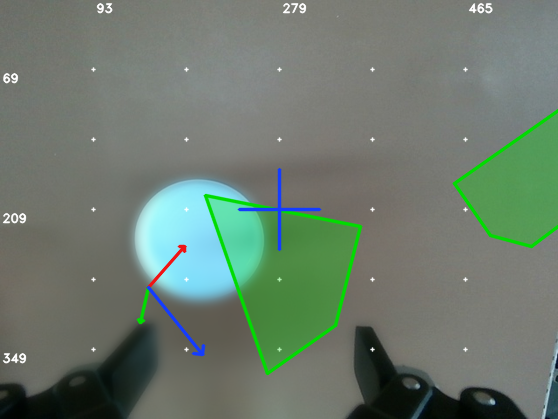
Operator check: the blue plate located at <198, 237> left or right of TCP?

left

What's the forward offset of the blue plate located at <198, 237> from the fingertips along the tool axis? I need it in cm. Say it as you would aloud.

thirty-four centimetres

